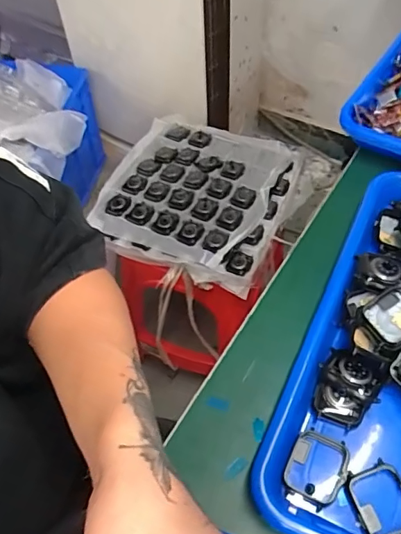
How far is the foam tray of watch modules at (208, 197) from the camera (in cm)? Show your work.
Edge pixels: (117, 165), (282, 225)
Physical size ≈ 32.8 cm
Size in the image = √((282 - 117)² + (225 - 165)²) = 176 px
Focal length ≈ 470 px
Depth = focal length × physical size / size in the image = 470 × 32.8 / 176 = 87.6 cm
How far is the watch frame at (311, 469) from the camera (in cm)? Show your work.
Edge pixels: (330, 437), (303, 501)
Physical size ≈ 4.7 cm
Size in the image = √((330 - 303)² + (501 - 437)²) = 69 px
Depth = focal length × physical size / size in the image = 470 × 4.7 / 69 = 32.0 cm
